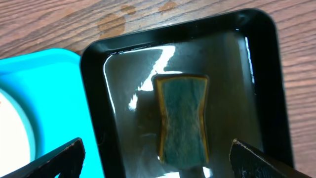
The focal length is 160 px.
Would the sponge at (181, 118) be farther from the viewpoint than pixel (160, 122)? (yes/no)
No

In this image, is pixel (63, 29) over 40 centimeters away from the camera? (yes/no)
No

What distance is there between pixel (196, 103) and pixel (63, 29) (centimetres)? Tell me briefly.
Going straight from pixel (196, 103) to pixel (63, 29) covers 18.4 centimeters.

